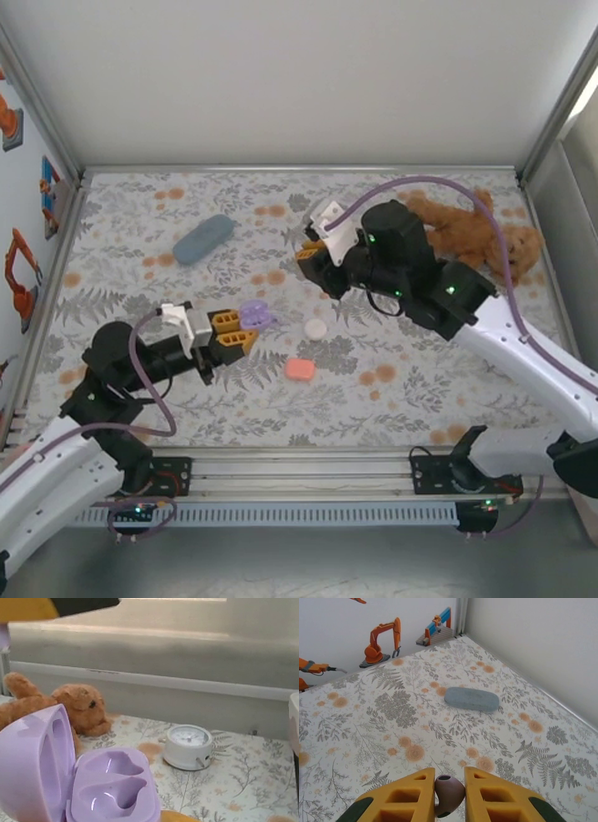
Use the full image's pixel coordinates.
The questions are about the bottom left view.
the white round case near (188, 746) width, estimated (inches) = 3.1
nearest to cam (the white round case near (188, 746)|the brown teddy bear near (83, 707)) = white round case
distance between the brown teddy bear near (83, 707) and the white round case near (188, 746) (inches) = 8.7
